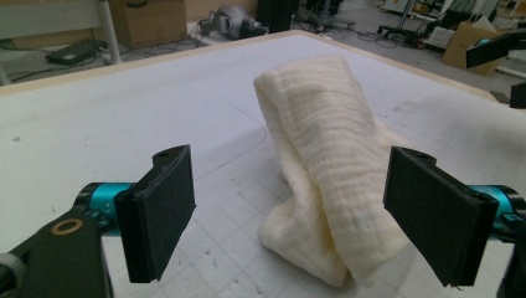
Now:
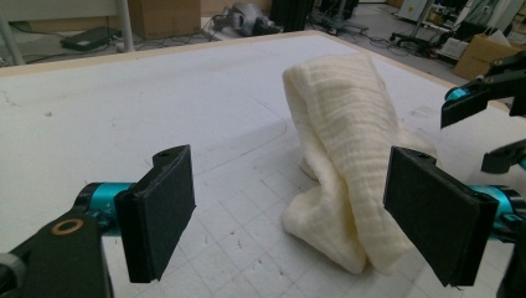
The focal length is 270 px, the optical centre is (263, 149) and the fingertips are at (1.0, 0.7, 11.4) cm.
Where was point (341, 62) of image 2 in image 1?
[312, 66]
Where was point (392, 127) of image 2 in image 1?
[369, 128]
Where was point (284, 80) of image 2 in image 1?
[255, 87]
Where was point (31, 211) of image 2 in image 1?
out of view
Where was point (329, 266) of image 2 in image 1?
[308, 281]
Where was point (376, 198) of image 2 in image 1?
[351, 207]
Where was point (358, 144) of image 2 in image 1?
[330, 151]
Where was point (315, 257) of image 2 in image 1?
[294, 272]
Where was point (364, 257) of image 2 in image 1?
[344, 269]
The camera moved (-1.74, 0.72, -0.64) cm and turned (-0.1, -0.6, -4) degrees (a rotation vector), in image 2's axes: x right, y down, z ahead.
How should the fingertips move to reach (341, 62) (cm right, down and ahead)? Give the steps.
In image 1: (312, 66)
Lens distortion: small
Without the rotation = (312, 66) rotated by (0.1, 0.6, 4) degrees = (321, 69)
Parallax in x = 321 - 341 = -20 px
Pixels from centre = 321 - 263 = 58 px
Depth = (focal length * move right - pixels from centre * move ahead) / parallax = (270 * (-1.74) - 58 * (-0.64)) / (-20) = (-469.8 - (-37.12)) / (-20) = -432.68 / (-20) = 21.6 cm
Right of the camera = (x - centre x) * depth / focal length = (341 - 263) * 21.6 / 270 = 6.2 cm
Down from the camera = (y - centre y) * depth / focal length = (62 - 149) * 21.6 / 270 = -7.0 cm
Offset = (right, down, depth) - fingertips = (6.2, -7.0, 21.6) - (1.0, 0.7, 11.4) = (5.2, -7.7, 10.2) cm
If I closed now, would that point be between the fingertips? no
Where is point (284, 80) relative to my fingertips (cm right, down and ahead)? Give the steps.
In image 1: (255, 87)
Lens distortion: small
Without the rotation = (255, 87) rotated by (0.1, 0.6, 4) degrees = (262, 86)
Parallax in x = 262 - 284 = -22 px
Pixels from centre = 262 - 263 = -1 px
Depth = (focal length * move right - pixels from centre * move ahead) / parallax = (270 * (-1.74) - (-1) * (-0.64)) / (-22) = (-469.8 - 0.64) / (-22) = -470.44 / (-22) = 21.4 cm
Right of the camera = (x - centre x) * depth / focal length = (284 - 263) * 21.4 / 270 = 1.7 cm
Down from the camera = (y - centre y) * depth / focal length = (80 - 149) * 21.4 / 270 = -5.5 cm
Offset = (right, down, depth) - fingertips = (1.7, -5.5, 21.4) - (1.0, 0.7, 11.4) = (0.7, -6.2, 10.0) cm
If I closed now, would that point be between the fingertips? no
